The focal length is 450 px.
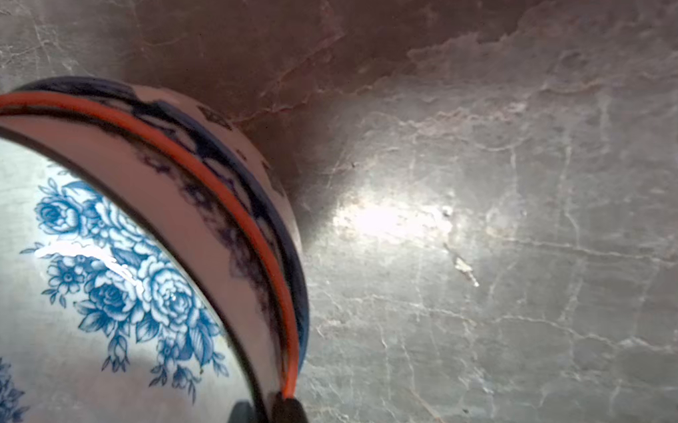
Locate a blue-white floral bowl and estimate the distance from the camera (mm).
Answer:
(80, 278), 144 mm

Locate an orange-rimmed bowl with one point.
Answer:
(218, 187)

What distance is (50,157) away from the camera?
0.073 metres

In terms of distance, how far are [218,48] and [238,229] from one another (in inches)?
3.34

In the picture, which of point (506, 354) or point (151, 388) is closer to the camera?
point (151, 388)

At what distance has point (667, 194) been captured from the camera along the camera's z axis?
0.153m

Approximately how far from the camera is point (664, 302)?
0.556 feet

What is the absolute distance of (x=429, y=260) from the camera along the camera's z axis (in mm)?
175

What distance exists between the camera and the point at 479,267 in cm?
17.3

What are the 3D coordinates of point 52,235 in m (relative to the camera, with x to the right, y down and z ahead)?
(-0.095, 0.008, 0.136)

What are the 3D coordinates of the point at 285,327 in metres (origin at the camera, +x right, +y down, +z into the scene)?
(-0.013, 0.023, 0.100)

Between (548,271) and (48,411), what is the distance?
17.2 centimetres

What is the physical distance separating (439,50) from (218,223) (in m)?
0.091

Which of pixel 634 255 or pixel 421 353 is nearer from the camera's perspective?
pixel 634 255

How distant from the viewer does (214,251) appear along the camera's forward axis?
0.270 feet

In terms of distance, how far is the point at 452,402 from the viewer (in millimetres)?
202

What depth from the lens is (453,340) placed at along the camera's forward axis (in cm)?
18.9

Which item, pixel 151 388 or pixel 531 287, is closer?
pixel 151 388

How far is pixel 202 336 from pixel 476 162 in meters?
0.103
